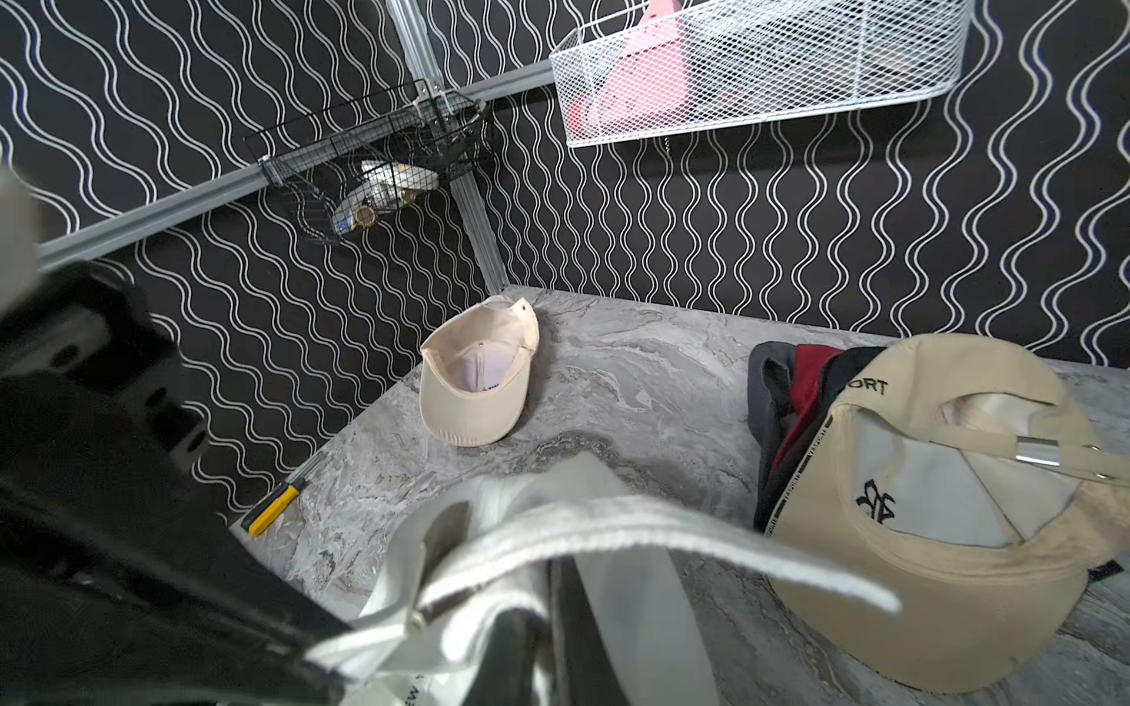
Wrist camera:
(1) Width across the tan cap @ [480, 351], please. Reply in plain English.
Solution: Somewhere near 17.6 cm.
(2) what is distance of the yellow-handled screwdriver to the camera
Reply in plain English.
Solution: It's roughly 59.8 cm from the lens.
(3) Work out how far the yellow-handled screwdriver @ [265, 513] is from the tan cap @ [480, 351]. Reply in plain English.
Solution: It's about 41.6 cm.
